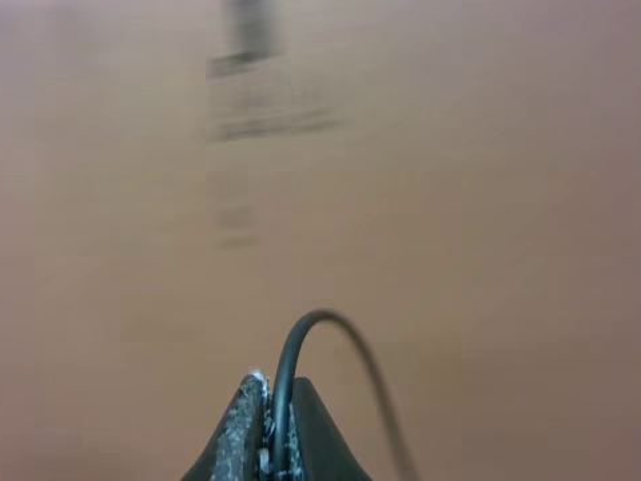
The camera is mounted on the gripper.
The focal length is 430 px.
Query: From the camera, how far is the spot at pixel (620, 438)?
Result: Roughly 451 millimetres from the viewpoint.
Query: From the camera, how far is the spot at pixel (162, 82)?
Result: Roughly 395 millimetres from the viewpoint.
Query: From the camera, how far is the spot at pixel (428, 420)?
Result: Roughly 462 millimetres from the viewpoint.
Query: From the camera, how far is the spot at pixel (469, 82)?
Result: Roughly 359 millimetres from the viewpoint.
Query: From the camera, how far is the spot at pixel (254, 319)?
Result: Roughly 430 millimetres from the viewpoint.
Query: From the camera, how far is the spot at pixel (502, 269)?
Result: Roughly 389 millimetres from the viewpoint.
